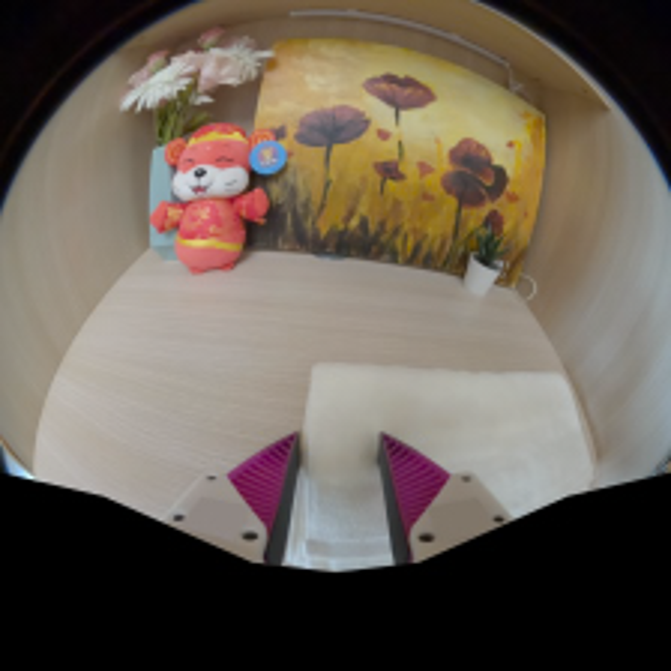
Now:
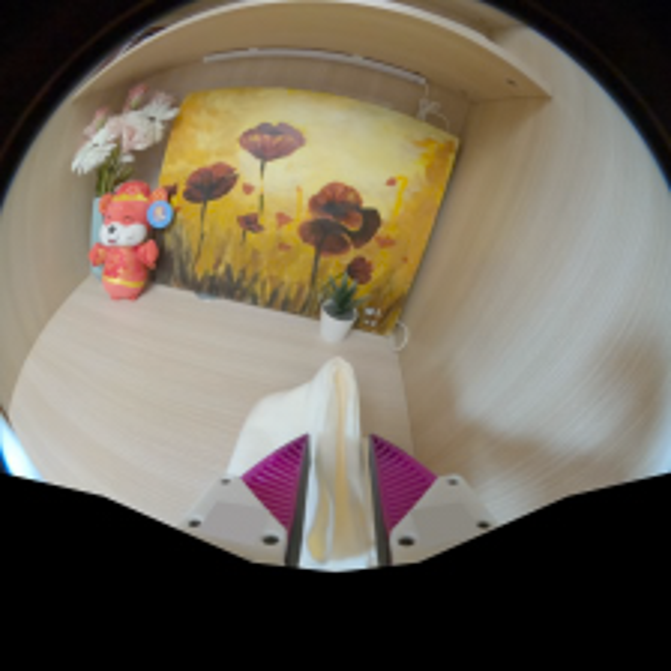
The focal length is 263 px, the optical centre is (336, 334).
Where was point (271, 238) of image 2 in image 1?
[414, 187]
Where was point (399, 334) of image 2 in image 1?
[524, 285]
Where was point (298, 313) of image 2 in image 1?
[439, 268]
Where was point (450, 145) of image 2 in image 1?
[540, 119]
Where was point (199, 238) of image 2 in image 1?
[323, 186]
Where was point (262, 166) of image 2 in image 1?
[396, 113]
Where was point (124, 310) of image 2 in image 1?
[219, 282]
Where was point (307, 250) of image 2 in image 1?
[449, 201]
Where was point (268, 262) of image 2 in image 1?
[411, 213]
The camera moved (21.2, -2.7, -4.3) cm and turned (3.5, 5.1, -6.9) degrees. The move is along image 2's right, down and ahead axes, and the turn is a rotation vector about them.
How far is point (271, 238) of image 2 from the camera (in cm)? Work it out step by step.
In image 1: (414, 187)
Lens distortion: too large to triangulate
Depth by eye ≈ 39.5 cm
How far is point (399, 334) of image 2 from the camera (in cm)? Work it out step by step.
In image 1: (524, 285)
Lens distortion: too large to triangulate
Depth by eye ≈ 47.5 cm
